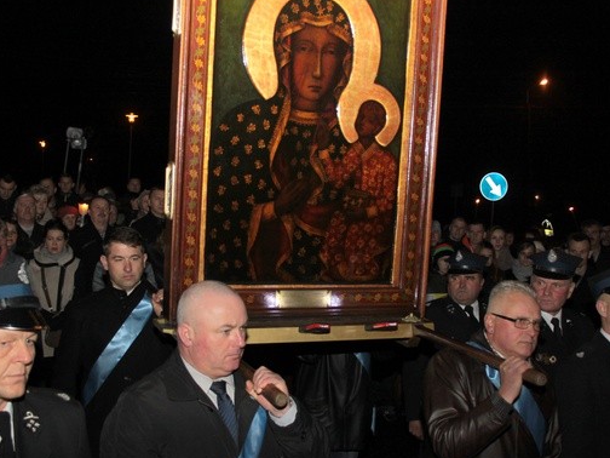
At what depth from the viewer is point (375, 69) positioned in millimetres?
3986

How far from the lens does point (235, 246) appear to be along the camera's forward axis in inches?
149

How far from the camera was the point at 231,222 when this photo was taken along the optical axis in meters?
3.75

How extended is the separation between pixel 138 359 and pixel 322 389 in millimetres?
1345

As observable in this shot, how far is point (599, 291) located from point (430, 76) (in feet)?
5.66

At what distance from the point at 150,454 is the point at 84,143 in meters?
13.7

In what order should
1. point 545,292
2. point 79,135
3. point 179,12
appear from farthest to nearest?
point 79,135
point 545,292
point 179,12

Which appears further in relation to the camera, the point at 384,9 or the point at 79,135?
the point at 79,135

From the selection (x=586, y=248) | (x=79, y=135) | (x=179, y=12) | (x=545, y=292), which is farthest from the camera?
(x=79, y=135)

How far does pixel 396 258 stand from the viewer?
4.15 m

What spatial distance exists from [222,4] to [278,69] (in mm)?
410

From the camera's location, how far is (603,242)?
12146 mm

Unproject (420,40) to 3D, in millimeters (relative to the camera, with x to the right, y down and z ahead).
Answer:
(597, -973, 4041)

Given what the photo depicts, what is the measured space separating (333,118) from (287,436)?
165 centimetres

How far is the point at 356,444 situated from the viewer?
17.2 feet

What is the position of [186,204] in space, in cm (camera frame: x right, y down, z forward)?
(-55, -12, 360)

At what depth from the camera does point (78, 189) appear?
17.1 metres

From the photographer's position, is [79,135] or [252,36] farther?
[79,135]

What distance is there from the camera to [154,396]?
2.95 meters

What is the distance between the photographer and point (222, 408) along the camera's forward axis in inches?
121

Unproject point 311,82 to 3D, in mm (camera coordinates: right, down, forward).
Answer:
(32, -721, 3852)

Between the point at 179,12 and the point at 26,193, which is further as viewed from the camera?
the point at 26,193

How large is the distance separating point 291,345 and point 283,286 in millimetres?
1044
